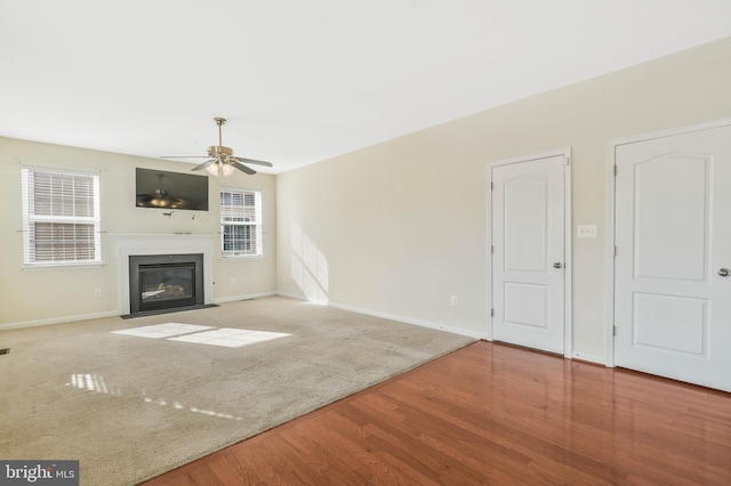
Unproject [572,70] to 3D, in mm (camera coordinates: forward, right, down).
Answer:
(3061, 1902, -1587)

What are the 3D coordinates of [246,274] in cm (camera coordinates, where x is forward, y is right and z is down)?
(717, -256, 67)

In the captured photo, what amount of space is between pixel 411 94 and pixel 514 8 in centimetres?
138

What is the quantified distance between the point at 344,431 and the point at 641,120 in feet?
11.8

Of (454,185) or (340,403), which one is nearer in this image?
(340,403)

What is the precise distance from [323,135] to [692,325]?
177 inches

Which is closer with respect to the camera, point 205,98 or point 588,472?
point 588,472

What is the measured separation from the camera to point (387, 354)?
3613mm

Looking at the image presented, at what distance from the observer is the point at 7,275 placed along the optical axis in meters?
4.77

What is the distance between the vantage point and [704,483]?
5.54ft

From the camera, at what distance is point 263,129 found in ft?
14.9

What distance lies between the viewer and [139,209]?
5871 millimetres

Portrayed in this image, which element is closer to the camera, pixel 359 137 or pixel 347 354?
pixel 347 354

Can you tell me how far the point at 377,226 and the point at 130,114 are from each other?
3.52 metres

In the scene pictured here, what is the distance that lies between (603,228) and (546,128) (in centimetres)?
119

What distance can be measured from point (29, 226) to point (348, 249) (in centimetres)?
479

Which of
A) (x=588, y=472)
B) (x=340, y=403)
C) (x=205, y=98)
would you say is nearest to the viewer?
(x=588, y=472)

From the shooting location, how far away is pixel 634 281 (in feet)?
9.98

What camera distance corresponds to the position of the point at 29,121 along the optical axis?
13.6ft

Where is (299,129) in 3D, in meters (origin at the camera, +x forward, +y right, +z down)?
(4.55, -0.90, -1.55)

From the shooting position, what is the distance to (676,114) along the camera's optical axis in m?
2.82

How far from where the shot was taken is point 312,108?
12.7 feet

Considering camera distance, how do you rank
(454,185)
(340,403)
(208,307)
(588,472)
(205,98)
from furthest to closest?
1. (208,307)
2. (454,185)
3. (205,98)
4. (340,403)
5. (588,472)
